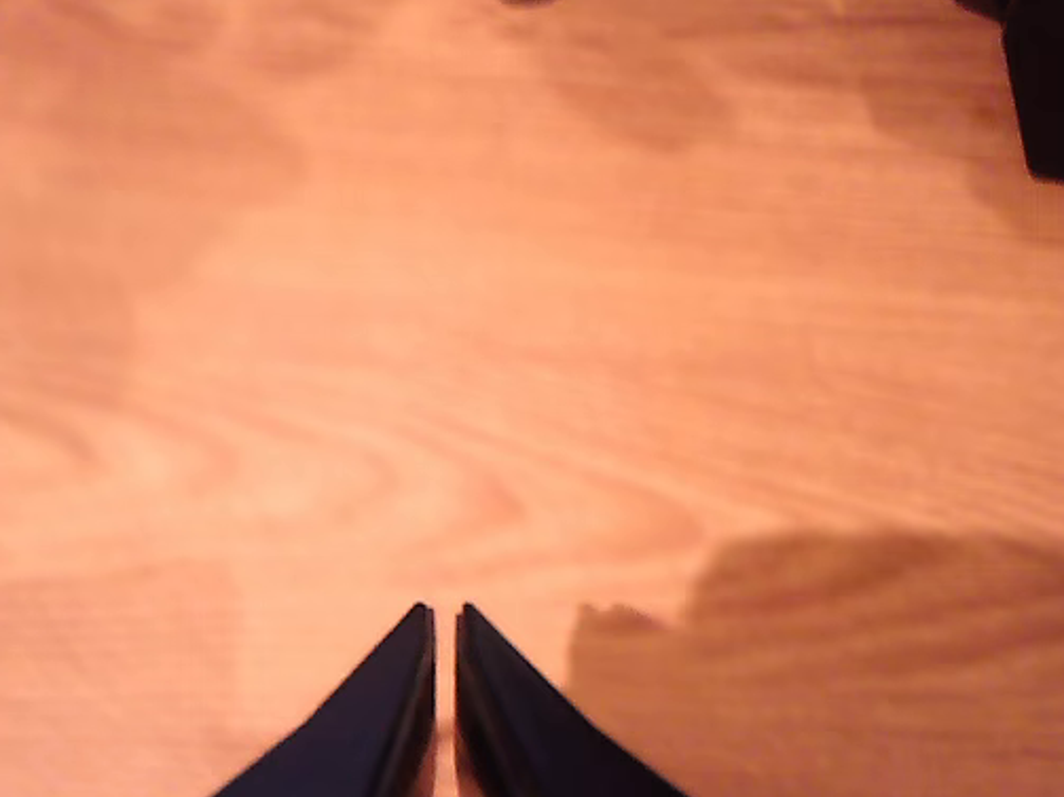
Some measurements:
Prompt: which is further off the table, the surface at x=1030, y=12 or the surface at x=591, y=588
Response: the surface at x=1030, y=12

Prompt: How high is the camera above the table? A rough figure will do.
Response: 0.20 m

